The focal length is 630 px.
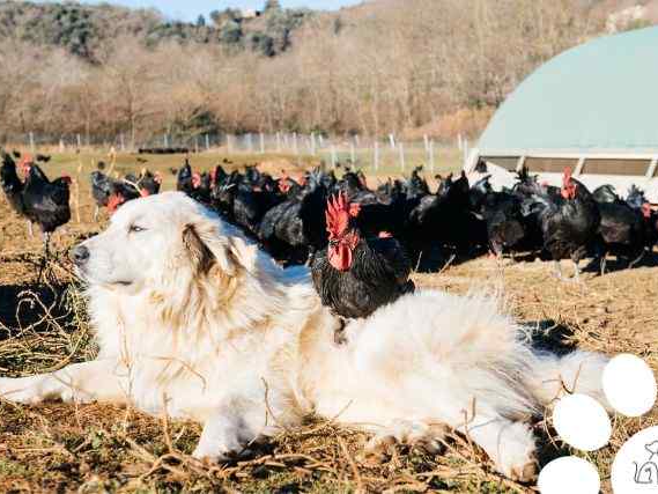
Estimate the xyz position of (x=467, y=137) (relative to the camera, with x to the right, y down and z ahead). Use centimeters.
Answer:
(1245, -987, 5705)

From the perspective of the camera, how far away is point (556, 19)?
66.5 meters

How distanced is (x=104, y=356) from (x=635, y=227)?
9.25 meters

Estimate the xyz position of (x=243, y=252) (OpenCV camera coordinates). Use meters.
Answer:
(-0.52, 0.04, 3.84)

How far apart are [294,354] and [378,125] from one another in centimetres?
6788

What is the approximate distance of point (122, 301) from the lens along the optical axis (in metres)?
4.01

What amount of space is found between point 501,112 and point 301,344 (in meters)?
20.5

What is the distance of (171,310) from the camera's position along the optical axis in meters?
3.88

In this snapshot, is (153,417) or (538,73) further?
(538,73)

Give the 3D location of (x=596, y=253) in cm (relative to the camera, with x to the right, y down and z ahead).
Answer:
(448, 12, 1068)

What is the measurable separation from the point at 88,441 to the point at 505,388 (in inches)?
89.3

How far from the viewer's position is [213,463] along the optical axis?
3047 millimetres

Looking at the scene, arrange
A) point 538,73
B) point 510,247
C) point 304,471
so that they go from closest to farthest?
point 304,471, point 510,247, point 538,73

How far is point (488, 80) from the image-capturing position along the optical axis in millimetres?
66424

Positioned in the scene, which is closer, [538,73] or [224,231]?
[224,231]

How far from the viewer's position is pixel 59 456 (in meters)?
3.21

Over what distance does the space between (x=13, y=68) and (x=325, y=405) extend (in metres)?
79.1

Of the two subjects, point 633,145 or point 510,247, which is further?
point 633,145

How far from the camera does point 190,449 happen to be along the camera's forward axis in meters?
3.38

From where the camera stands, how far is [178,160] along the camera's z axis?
1596 inches

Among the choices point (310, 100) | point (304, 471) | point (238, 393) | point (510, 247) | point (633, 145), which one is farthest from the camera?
point (310, 100)

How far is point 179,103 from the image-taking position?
72.0 metres

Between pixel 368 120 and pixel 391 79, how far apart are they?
5631 millimetres
